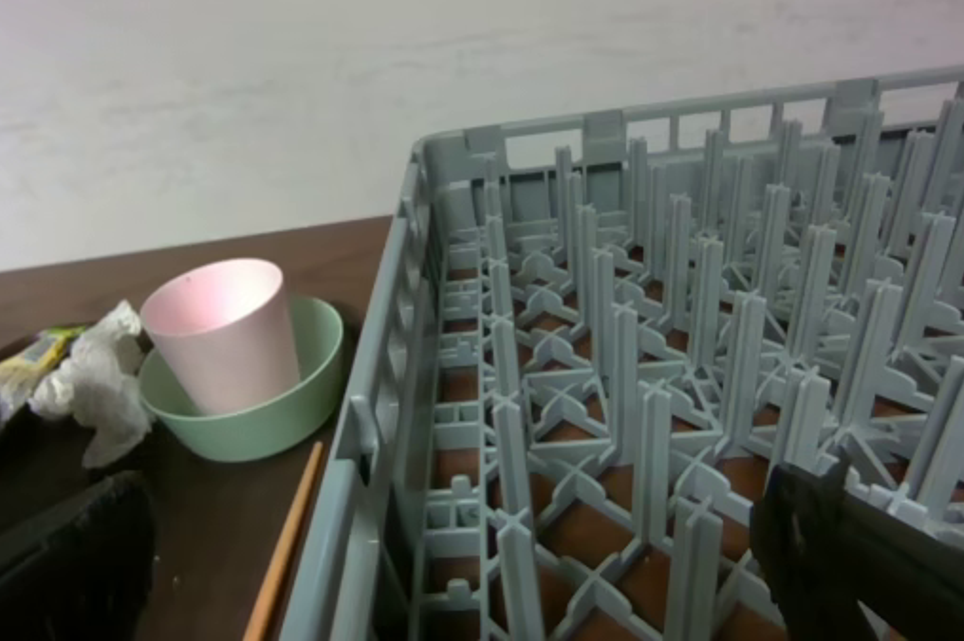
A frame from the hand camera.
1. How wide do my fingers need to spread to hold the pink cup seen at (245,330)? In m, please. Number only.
0.064
